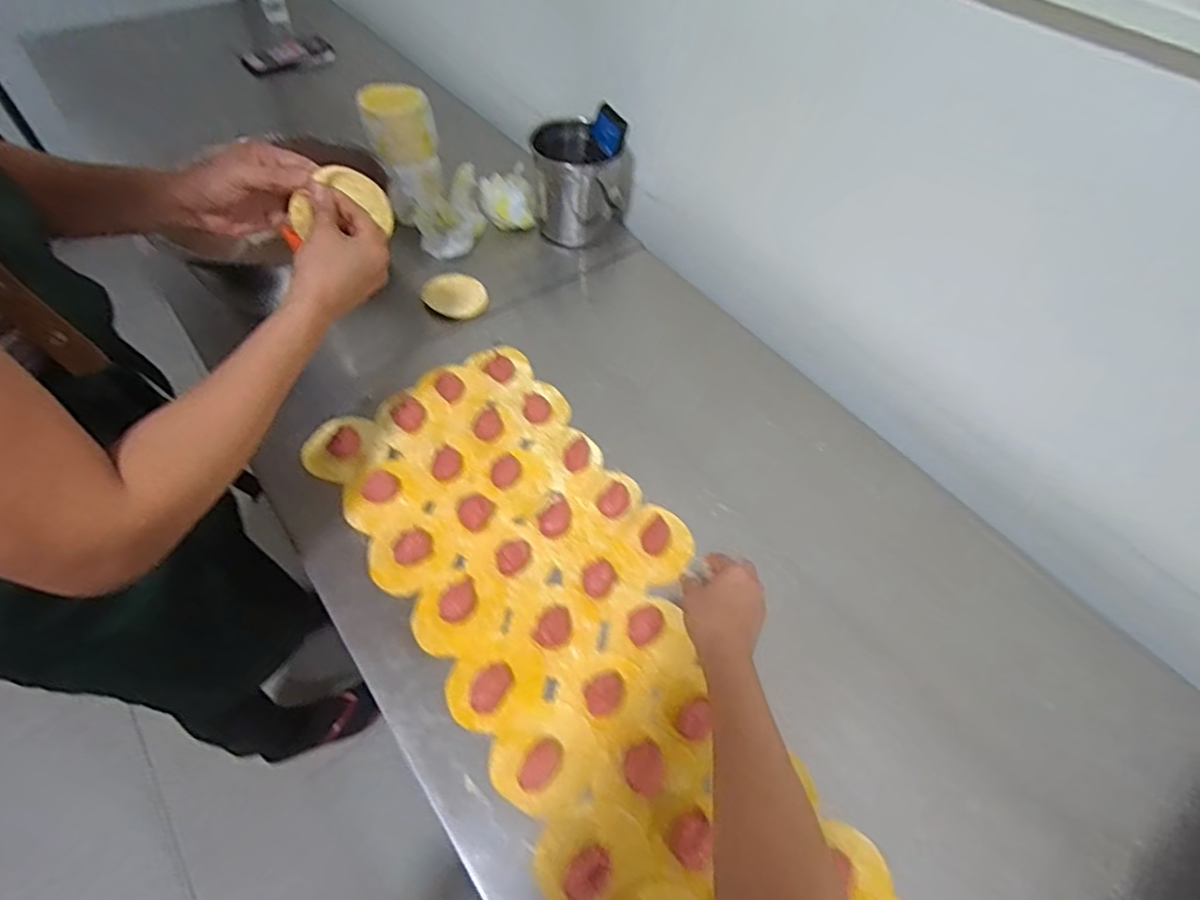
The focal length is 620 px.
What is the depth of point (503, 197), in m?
0.895
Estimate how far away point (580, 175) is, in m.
0.849
